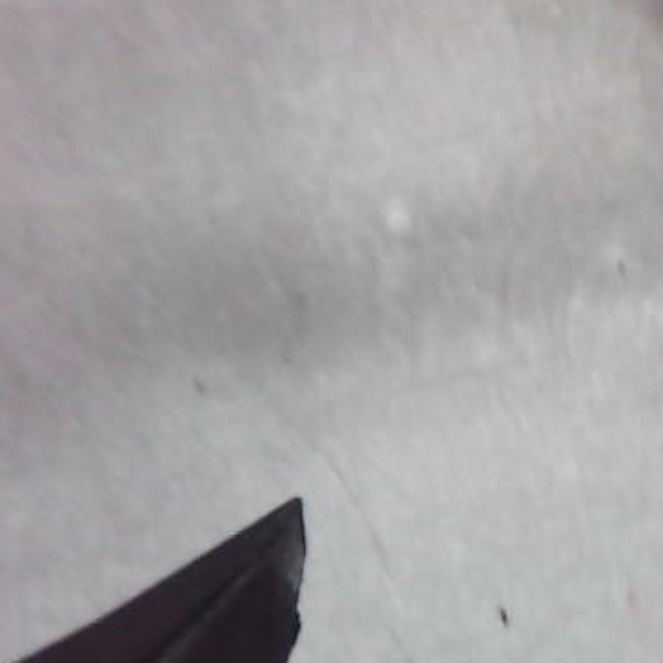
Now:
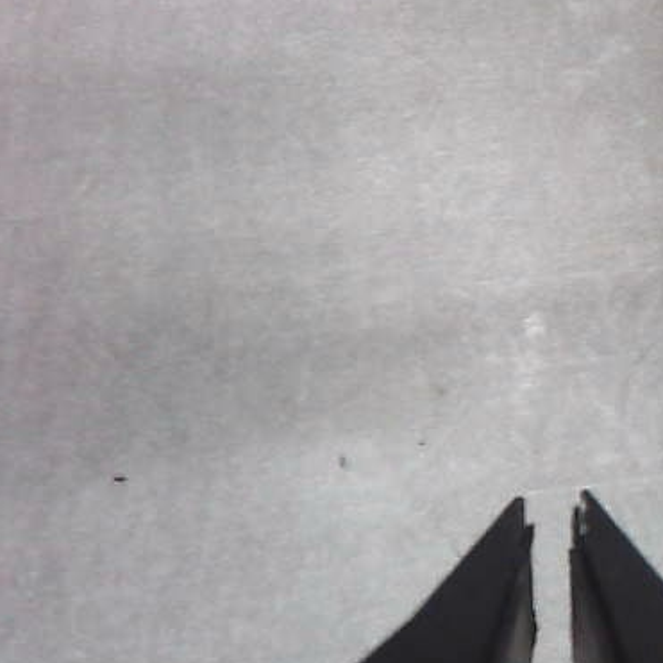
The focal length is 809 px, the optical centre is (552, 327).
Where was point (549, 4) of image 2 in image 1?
out of view
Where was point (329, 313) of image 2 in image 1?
[160, 224]
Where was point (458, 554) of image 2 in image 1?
[336, 469]
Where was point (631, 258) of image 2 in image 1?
[500, 125]
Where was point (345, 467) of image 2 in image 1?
[204, 392]
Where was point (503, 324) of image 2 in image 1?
[360, 216]
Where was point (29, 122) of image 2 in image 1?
out of view
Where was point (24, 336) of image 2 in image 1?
out of view
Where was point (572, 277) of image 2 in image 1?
[434, 155]
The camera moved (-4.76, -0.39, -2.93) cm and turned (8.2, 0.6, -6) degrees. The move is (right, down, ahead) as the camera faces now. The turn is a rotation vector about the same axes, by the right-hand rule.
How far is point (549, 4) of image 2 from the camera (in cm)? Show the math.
In image 1: out of view, so can't triangulate
Depth: about 34.3 cm
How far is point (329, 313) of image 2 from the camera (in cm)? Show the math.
In image 1: (160, 224)
Lens distortion: small
Corrected for the turn = (160, 224) rotated by (-8.2, -0.6, 6) degrees = (161, 299)
Shift in x = 161 - 329 = -168 px
Pixels from centre = 161 - 552 = -391 px
Depth = (focal length * move right - pixels from centre * move ahead) / shift = (809 * (-4.76) - (-391) * (-2.93)) / (-168) = (-3850.84 - 1145.63) / (-168) = -4996.47 / (-168) = 29.7 cm
